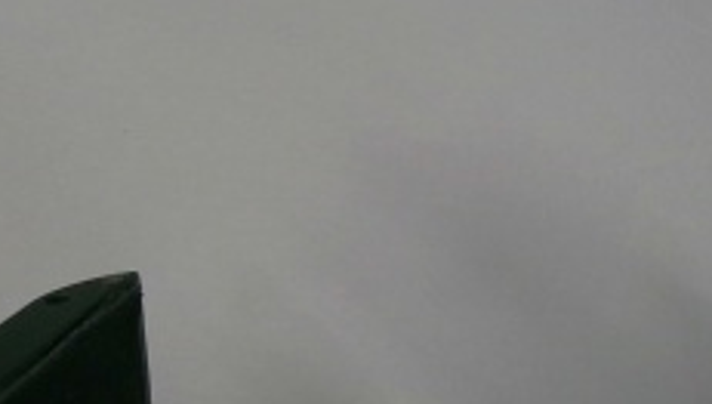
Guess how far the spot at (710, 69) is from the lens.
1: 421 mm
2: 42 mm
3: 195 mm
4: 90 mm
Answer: 3: 195 mm
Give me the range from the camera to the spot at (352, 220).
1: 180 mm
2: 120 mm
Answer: 1: 180 mm
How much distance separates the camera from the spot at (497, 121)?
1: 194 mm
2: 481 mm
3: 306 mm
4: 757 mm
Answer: 1: 194 mm
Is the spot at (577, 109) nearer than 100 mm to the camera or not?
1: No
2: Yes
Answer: 1: No
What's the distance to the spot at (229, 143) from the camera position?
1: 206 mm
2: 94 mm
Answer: 1: 206 mm
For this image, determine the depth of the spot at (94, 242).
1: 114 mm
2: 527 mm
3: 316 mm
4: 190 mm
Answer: 4: 190 mm
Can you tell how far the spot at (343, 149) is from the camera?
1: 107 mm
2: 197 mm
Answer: 2: 197 mm
